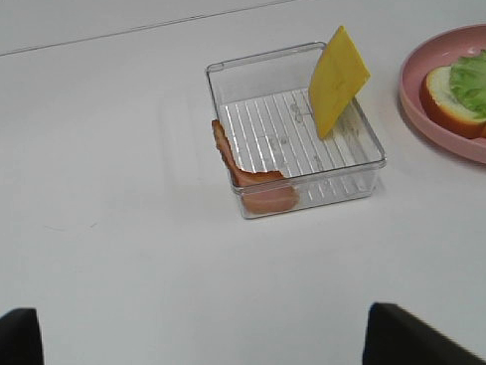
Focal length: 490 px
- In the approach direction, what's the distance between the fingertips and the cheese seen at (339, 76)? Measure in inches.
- 15.5 inches
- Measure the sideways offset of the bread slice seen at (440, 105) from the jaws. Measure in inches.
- right by 9.3 inches
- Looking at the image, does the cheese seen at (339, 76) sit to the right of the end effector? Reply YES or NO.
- YES
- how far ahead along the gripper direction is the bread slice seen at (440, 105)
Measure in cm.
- 37.6 centimeters
